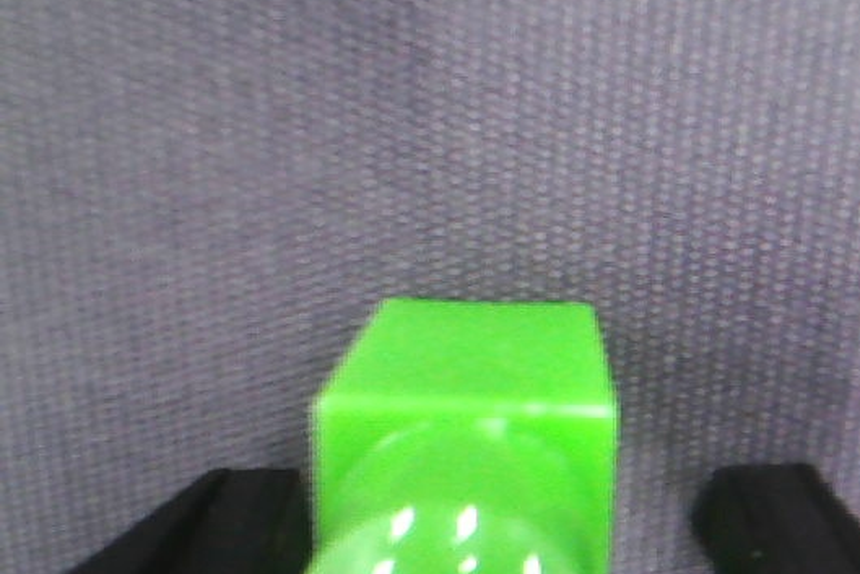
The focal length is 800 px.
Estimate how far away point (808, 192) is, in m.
0.10
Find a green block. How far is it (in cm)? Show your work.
Position in the image: (470, 384)
Opposite edges: (313, 500), (611, 520)
Size in pixels = sqrt((611 - 313)^2 + (520 - 500)^2) = 299 px
Real size ≈ 3.2 cm
Distance = focal length * real size / size in pixels = 800 * 3.2 / 299 = 8.6 cm
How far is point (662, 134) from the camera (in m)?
0.10
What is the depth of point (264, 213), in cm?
11.2
